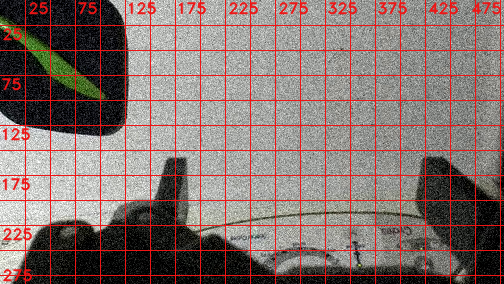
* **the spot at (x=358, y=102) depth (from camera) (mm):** 486
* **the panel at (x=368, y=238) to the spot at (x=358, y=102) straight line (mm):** 149
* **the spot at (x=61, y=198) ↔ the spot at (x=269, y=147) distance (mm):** 287
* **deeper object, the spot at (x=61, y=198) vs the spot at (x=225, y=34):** spot at (x=61, y=198)
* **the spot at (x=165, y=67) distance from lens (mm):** 477
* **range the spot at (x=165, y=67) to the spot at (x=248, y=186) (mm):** 178
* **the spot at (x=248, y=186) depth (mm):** 540
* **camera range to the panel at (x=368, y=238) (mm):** 484
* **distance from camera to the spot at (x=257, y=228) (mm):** 513
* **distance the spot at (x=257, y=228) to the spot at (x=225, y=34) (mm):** 226
